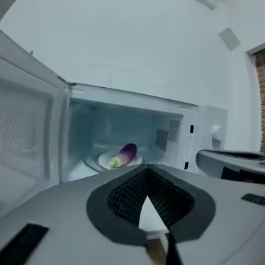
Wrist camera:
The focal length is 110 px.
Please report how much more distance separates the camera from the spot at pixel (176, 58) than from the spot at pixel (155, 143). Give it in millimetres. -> 106
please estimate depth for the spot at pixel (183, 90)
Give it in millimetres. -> 578
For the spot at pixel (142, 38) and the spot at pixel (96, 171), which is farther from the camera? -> spot at pixel (142, 38)
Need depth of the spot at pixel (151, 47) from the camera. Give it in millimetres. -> 522
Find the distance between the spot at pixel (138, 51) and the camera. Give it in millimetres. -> 516
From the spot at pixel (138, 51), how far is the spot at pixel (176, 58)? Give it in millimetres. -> 262
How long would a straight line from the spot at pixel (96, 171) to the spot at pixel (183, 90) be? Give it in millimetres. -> 622
